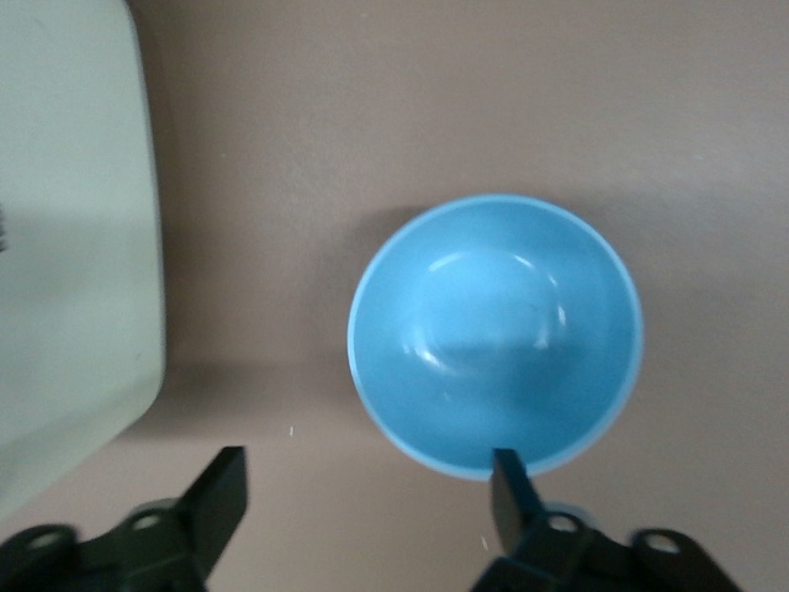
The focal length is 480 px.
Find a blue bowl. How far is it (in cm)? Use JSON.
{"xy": [497, 327], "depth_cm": 26.6}
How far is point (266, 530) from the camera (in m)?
0.30
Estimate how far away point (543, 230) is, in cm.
23.1
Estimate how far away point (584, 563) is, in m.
0.10
